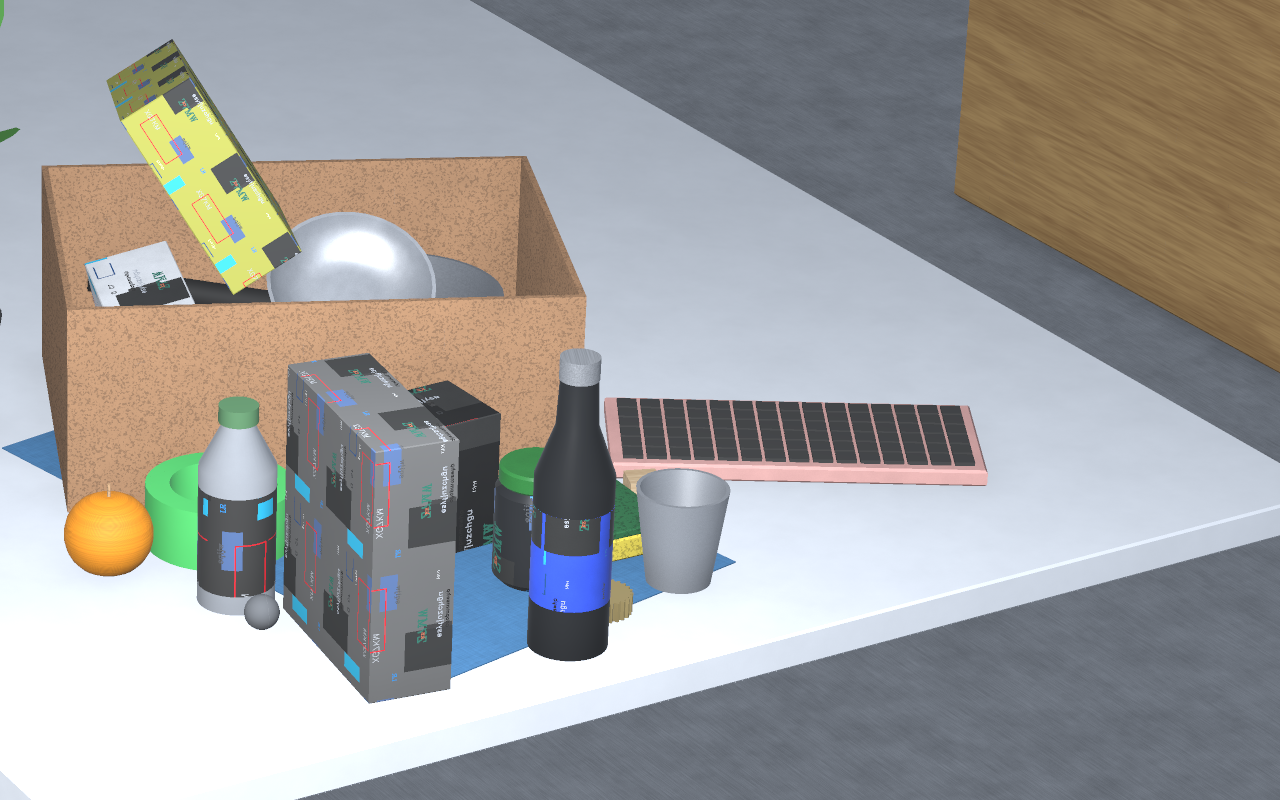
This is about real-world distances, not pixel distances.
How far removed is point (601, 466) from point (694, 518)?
148mm

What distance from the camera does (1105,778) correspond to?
4.75 metres

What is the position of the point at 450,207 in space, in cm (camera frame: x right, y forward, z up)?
(-15.7, 396.6, 16.0)

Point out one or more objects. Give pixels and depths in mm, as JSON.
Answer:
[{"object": "keyboard", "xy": [797, 440], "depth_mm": 3845}]

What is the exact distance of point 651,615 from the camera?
11.749 feet

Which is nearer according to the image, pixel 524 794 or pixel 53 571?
pixel 53 571

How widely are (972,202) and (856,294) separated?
78.80 inches

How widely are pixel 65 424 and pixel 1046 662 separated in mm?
1580

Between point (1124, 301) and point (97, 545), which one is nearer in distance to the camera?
point (97, 545)

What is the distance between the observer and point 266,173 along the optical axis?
3.92 meters

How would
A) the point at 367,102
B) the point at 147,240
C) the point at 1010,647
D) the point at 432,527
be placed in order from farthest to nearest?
1. the point at 1010,647
2. the point at 367,102
3. the point at 147,240
4. the point at 432,527

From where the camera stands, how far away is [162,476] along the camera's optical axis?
3.65m

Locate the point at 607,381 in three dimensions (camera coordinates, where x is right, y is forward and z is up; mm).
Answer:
(-27, 3973, 15)

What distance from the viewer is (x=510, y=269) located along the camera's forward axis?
399.9 centimetres

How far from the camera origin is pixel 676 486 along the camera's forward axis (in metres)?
3.64

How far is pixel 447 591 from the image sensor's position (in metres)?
3.42

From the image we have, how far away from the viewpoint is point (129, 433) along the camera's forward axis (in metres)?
3.67

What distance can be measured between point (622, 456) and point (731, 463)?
0.09 metres
